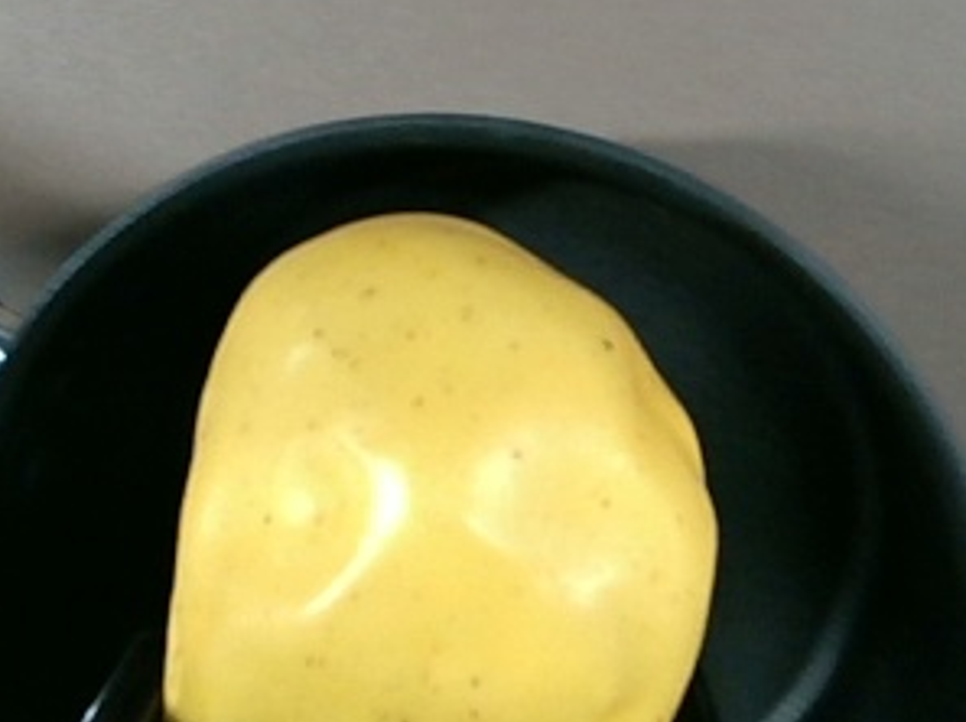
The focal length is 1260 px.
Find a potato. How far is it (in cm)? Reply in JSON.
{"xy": [447, 534], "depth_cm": 12.2}
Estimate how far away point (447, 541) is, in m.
0.122
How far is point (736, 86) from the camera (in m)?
0.264
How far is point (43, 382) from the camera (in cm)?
20.3
